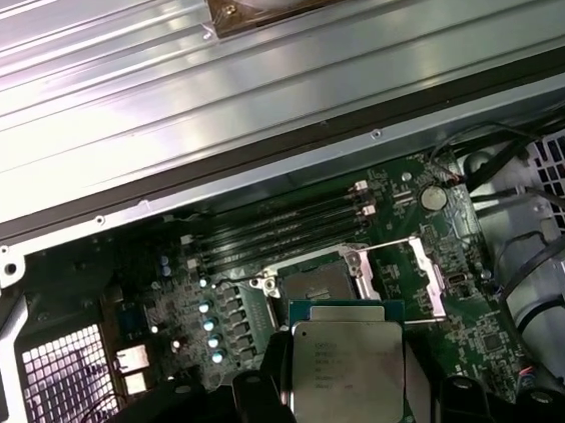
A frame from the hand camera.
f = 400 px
Find the true width of the coin battery at (x=433, y=199). Measure in metres.
0.023
Who is nearer to the camera, the coin battery at (x=433, y=199) or the cpu at (x=344, y=373)?
cpu
